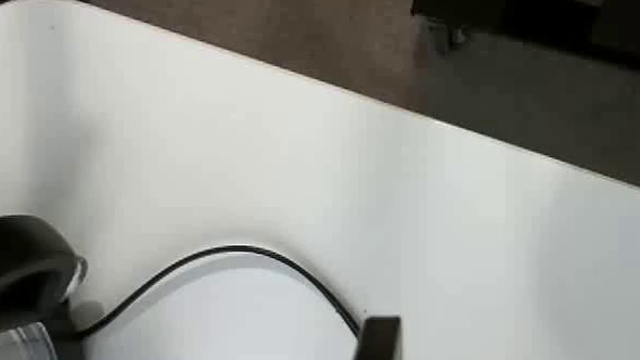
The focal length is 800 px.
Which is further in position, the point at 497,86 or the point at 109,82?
the point at 497,86

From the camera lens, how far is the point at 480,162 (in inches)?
20.72

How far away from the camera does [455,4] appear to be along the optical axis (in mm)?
1216

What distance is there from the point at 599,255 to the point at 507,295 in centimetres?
6.7

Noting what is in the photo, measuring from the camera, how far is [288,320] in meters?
0.557

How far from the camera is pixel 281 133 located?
56.2cm

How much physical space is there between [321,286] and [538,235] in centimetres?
15.1

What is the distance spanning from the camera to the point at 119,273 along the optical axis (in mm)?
589

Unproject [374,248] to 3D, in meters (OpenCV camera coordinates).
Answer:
(0.037, 0.047, 0.543)

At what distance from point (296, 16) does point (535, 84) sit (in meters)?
0.410

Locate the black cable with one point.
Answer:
(234, 248)

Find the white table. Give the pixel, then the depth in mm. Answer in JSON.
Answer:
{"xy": [463, 238], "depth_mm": 528}

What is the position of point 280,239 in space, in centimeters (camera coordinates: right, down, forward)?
(-2.6, 4.1, 56.0)

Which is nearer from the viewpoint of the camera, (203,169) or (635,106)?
(203,169)

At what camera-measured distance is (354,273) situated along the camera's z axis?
546 mm

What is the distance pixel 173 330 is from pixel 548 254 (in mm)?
267

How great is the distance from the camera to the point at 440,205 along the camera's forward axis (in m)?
0.532

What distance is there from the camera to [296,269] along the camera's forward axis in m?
0.553
